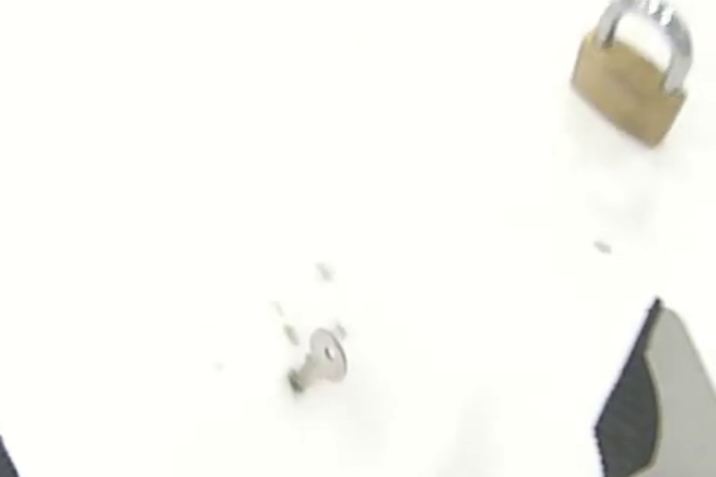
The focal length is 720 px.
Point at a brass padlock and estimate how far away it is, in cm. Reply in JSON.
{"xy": [617, 78], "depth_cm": 27.4}
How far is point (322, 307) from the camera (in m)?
0.29
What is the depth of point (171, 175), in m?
0.32
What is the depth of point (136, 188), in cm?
32.2
